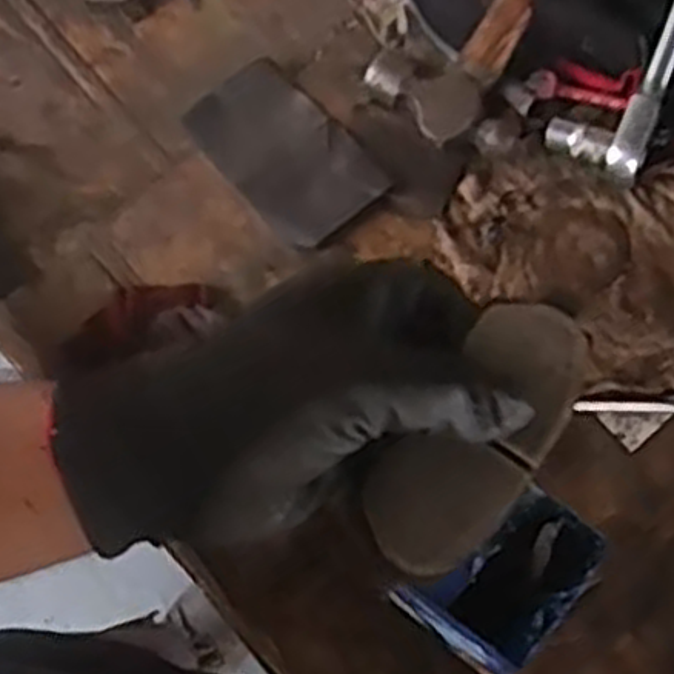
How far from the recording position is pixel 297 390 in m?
0.328

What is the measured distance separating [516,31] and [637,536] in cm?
29.5

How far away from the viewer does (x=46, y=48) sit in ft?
2.205

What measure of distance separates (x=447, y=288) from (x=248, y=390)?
3.68 inches

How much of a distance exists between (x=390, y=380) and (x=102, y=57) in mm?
413

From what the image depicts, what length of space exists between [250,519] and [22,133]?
37.8cm

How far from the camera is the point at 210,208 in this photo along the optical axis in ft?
2.060

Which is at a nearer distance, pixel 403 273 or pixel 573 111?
pixel 403 273

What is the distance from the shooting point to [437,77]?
2.063ft

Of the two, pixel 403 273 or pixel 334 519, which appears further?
pixel 334 519

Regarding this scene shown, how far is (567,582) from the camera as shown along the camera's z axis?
47.8 cm

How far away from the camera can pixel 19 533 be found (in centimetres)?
33.7

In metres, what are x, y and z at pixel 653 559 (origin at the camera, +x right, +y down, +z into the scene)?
(0.170, 0.119, 0.569)

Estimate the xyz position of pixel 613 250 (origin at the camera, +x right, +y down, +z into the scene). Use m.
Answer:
(0.158, -0.049, 0.614)

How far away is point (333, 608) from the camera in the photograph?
0.542 metres

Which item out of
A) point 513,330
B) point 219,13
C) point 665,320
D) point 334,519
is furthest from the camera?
point 219,13

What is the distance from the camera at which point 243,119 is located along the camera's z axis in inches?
25.36

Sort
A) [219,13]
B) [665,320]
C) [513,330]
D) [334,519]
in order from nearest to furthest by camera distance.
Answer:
[513,330] → [334,519] → [665,320] → [219,13]

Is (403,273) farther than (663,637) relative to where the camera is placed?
No

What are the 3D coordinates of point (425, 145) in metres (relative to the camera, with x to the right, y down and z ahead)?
(0.052, -0.111, 0.631)

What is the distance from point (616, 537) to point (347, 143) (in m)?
0.270

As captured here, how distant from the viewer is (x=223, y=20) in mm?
674

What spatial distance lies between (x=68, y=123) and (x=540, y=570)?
381mm
